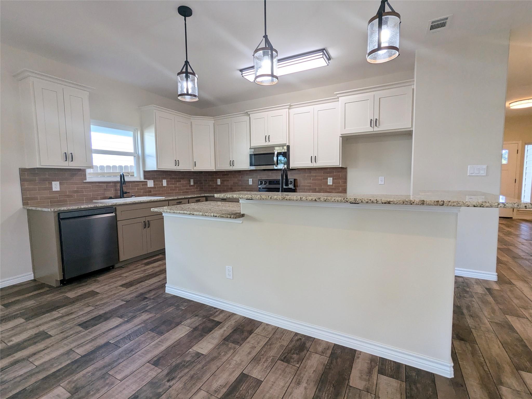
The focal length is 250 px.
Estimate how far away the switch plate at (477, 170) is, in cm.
281.7
